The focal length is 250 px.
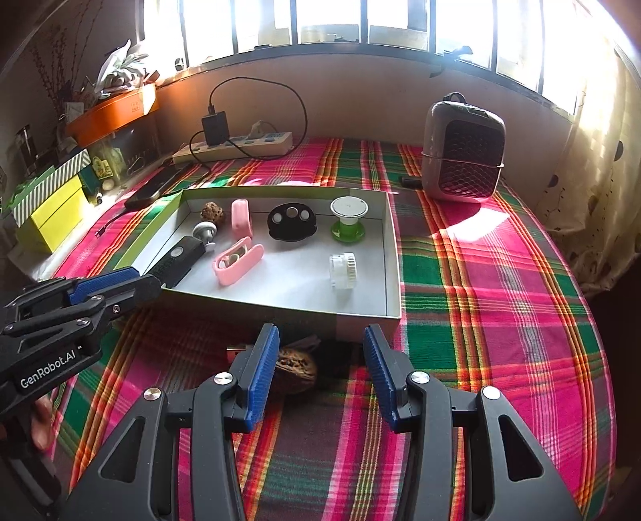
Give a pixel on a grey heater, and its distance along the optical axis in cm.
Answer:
(461, 152), 23.4 cm

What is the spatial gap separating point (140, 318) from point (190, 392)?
0.508 ft

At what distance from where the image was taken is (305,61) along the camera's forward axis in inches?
14.47

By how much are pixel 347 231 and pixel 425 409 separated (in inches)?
7.29

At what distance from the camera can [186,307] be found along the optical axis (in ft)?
0.54

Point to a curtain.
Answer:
(601,180)

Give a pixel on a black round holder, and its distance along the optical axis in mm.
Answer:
(291, 221), 228 mm

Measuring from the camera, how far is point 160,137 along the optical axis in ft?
1.64

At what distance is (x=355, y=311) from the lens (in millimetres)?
180

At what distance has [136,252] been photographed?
196mm

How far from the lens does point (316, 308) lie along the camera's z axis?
0.18 m

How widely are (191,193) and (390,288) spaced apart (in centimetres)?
24.9

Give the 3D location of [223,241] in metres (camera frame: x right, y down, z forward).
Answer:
(-0.098, -0.029, 0.241)

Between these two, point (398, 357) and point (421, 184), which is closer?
point (398, 357)

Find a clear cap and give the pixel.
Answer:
[343,269]

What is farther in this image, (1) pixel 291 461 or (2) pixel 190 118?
(2) pixel 190 118

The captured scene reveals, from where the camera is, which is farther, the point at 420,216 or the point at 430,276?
the point at 420,216

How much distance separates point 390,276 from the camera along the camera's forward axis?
0.611 feet

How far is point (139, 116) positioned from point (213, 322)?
0.55 metres

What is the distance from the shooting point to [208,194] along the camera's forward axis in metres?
0.26

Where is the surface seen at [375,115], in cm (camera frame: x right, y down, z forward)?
(11.7, -31.9, 43.1)

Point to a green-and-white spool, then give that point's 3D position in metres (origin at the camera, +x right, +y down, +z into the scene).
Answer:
(347, 219), at (0.025, -0.043, 0.210)
